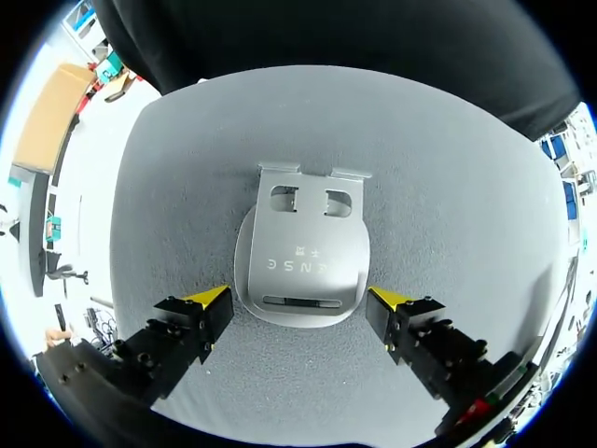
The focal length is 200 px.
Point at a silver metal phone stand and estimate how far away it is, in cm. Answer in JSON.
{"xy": [300, 258], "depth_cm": 10.0}
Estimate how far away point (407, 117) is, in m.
0.136
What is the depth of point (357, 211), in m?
0.105
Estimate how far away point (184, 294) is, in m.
0.112
